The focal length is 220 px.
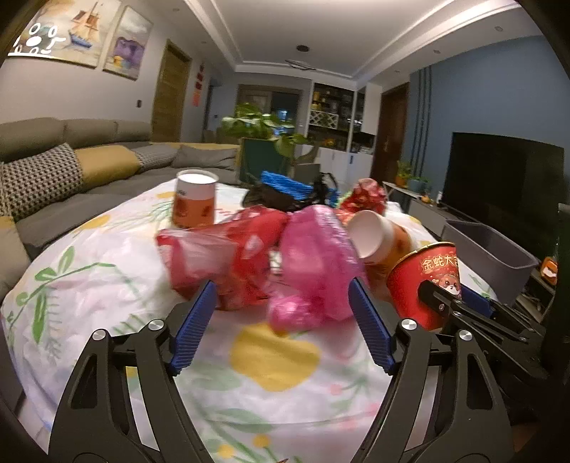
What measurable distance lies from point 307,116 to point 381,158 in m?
1.953

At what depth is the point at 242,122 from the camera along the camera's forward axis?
1.900 ft

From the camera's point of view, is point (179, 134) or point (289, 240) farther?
point (179, 134)

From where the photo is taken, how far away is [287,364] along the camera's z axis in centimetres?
13.9

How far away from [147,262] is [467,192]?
2.336m

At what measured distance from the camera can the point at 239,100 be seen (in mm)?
4439

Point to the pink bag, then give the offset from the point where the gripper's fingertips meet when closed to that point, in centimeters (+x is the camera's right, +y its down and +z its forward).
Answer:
(314,264), offset (2.8, -0.3, 5.7)

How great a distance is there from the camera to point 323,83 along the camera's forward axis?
13.510 ft

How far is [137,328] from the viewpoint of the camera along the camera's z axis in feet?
0.446

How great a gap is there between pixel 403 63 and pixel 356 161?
2.394 meters

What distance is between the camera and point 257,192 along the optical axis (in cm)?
31.2

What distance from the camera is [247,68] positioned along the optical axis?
396.2 centimetres

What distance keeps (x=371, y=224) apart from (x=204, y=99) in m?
4.623

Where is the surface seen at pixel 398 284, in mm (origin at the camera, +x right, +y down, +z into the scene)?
(115, 56, 188)

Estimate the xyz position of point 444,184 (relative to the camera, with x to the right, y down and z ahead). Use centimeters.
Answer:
(192.6, -51.9, 203.3)

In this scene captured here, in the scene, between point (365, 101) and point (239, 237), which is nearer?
point (239, 237)

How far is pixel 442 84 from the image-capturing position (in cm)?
176.9

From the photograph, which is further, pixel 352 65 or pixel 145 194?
pixel 352 65
